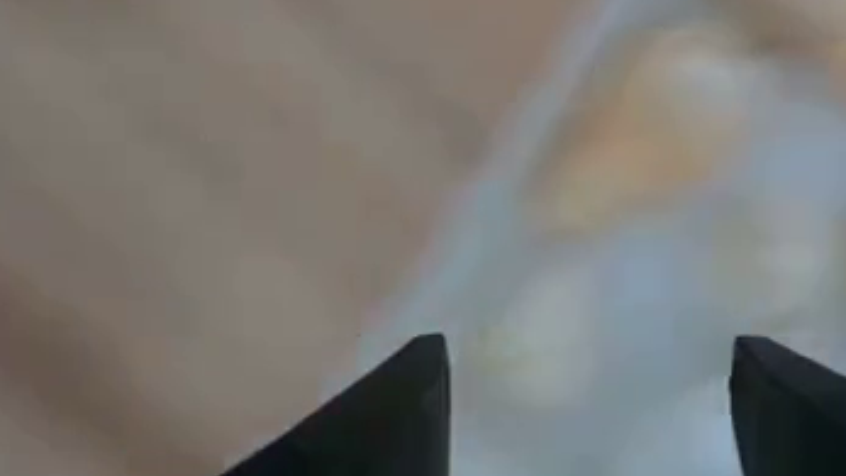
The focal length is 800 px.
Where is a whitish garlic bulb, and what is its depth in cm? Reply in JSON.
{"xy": [659, 128], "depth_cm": 23.6}
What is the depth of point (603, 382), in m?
0.229
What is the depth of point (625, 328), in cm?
23.0
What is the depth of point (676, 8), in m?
0.241
